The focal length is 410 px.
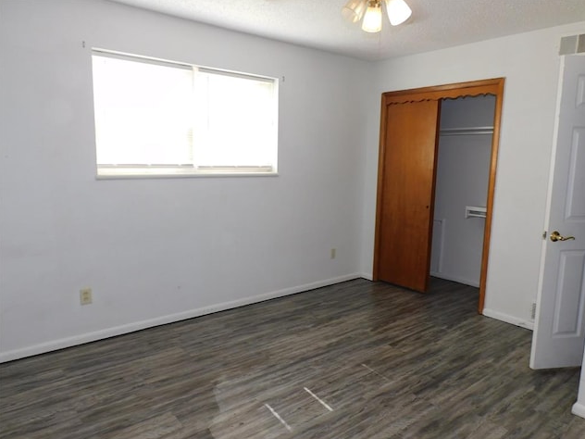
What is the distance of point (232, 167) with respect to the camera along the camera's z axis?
3745 millimetres

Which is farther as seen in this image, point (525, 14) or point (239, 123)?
point (239, 123)

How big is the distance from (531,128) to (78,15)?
140 inches

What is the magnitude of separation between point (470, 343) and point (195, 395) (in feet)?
6.97

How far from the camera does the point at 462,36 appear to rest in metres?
3.54

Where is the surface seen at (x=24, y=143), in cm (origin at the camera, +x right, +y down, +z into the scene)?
(-174, -49, 266)

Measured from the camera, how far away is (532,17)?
9.89ft

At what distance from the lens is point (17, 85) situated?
2.60 m

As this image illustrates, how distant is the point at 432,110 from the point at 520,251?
1575mm

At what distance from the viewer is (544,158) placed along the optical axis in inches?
132

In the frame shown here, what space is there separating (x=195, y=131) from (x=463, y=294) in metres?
3.18

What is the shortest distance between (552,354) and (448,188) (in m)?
2.43

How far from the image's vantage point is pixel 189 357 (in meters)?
2.88

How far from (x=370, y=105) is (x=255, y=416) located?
3.54m

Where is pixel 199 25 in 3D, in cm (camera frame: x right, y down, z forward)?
(-75, -157, 332)

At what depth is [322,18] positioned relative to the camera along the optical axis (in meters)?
3.14

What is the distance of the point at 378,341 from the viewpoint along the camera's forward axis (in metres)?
3.22

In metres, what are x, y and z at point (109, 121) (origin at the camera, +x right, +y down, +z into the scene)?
(-1.36, -0.72, 3.05)

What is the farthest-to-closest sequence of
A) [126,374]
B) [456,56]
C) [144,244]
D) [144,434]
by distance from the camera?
[456,56], [144,244], [126,374], [144,434]

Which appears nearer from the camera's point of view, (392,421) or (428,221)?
(392,421)

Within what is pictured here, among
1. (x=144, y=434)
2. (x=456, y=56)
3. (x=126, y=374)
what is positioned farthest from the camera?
(x=456, y=56)

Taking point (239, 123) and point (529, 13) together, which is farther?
point (239, 123)

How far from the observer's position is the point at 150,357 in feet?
9.41
